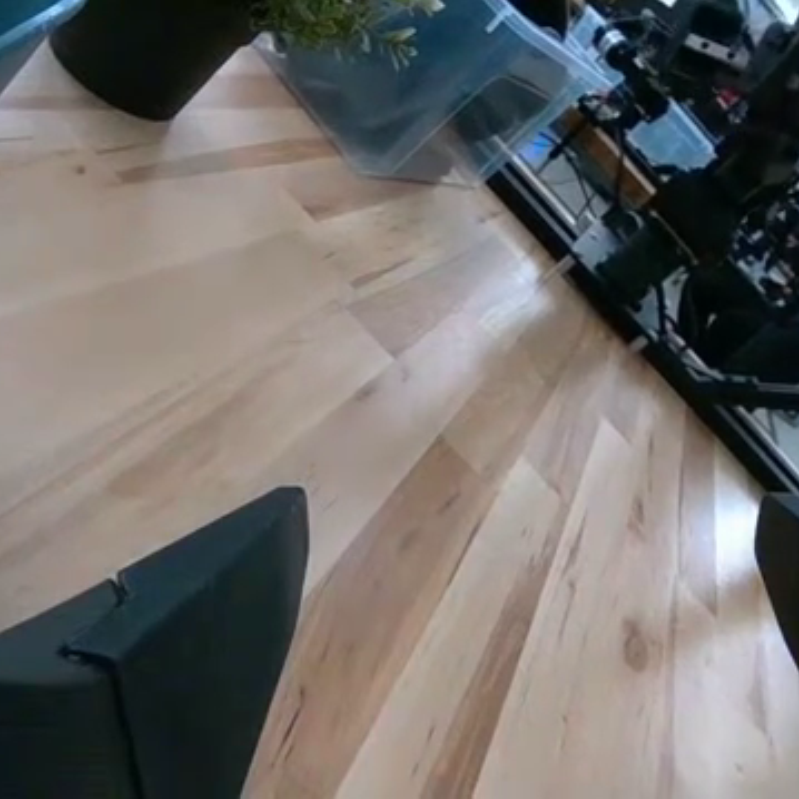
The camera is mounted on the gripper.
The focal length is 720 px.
> I need the distance from the fingertips to the potted plant at pixel column 141, row 45.
0.362 m
